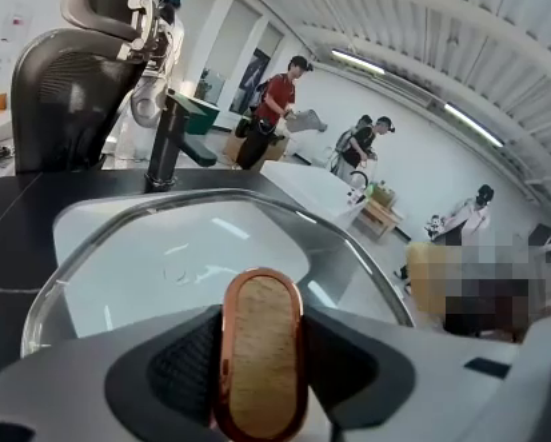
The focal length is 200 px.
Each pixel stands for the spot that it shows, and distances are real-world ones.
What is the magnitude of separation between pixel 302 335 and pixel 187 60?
4.003 metres

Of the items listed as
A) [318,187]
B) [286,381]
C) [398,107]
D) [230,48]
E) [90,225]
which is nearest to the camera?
[286,381]

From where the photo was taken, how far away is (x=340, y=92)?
4.175 metres

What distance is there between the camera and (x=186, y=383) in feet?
0.224

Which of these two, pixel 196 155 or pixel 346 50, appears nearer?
pixel 196 155

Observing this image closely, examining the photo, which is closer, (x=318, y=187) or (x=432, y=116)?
(x=318, y=187)

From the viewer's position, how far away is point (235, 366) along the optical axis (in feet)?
0.284

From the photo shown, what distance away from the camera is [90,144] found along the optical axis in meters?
0.463

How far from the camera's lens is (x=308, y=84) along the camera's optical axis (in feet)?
14.777

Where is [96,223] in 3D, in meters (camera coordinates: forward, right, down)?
(0.260, -0.291, 0.009)

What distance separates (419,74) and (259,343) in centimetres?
449.2

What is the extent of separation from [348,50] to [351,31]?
644mm

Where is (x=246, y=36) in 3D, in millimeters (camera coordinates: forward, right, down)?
(2980, -515, -3552)

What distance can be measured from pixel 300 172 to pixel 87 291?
1851 mm

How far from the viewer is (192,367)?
75 mm

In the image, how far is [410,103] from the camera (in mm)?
3428

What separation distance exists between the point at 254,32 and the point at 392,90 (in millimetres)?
3110

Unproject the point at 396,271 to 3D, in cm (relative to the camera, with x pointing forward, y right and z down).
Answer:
(263.9, 173.0, 73.5)

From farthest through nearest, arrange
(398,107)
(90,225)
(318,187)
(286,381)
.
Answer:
(398,107), (318,187), (90,225), (286,381)

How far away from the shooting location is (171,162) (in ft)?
1.218

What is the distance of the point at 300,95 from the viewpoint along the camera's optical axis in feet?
15.267

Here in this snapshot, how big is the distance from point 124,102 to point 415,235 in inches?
194.59

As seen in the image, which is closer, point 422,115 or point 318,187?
point 318,187
